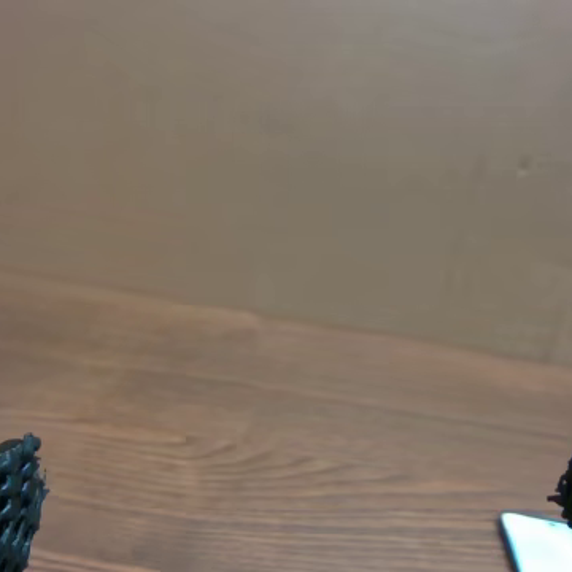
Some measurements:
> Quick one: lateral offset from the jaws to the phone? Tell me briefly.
Should be 17.5 cm right.
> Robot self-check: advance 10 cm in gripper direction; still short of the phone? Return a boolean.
true
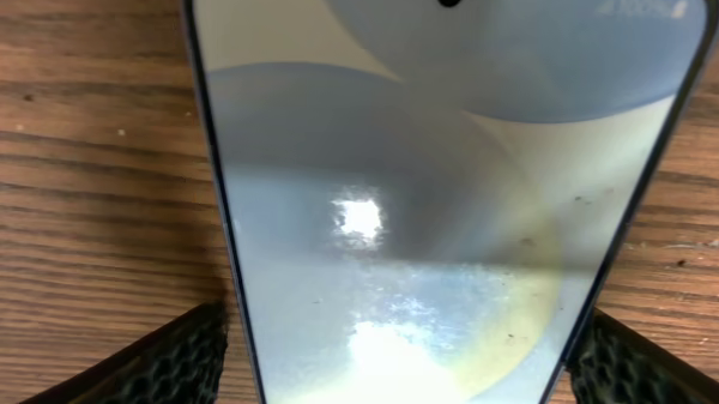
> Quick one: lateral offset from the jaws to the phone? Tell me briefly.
Should be 1.1 cm right.
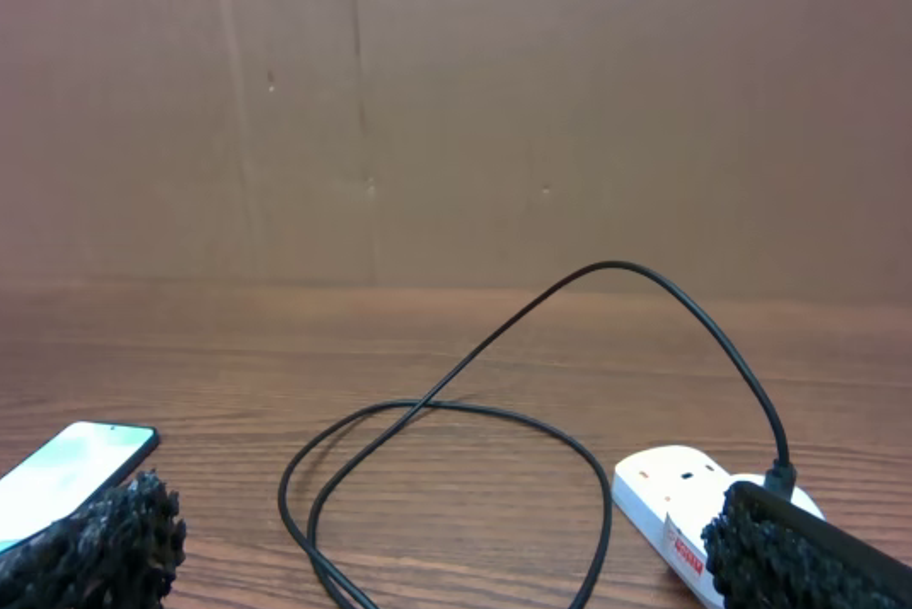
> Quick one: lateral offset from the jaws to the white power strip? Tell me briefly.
Should be 12.5 cm right.
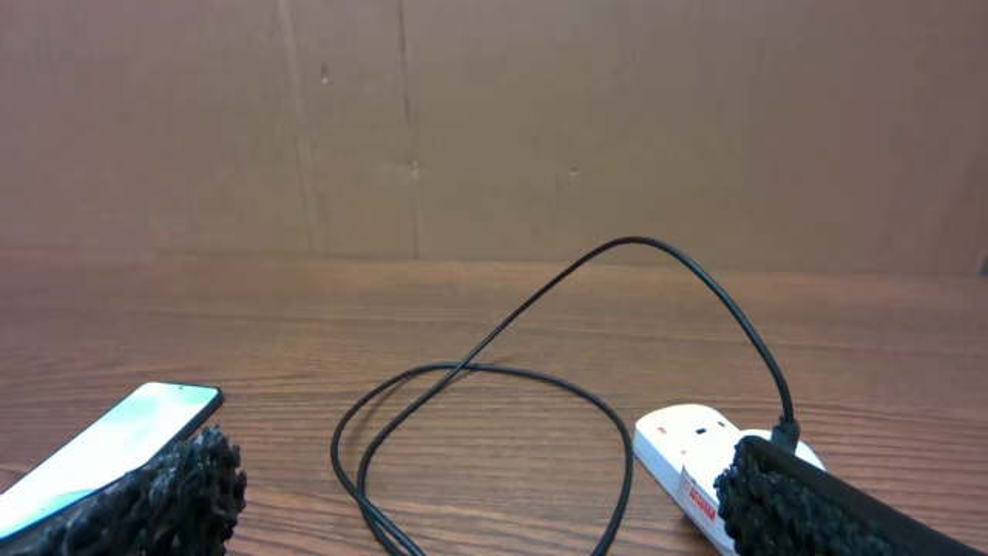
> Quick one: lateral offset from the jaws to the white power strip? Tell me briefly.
Should be 12.5 cm right.
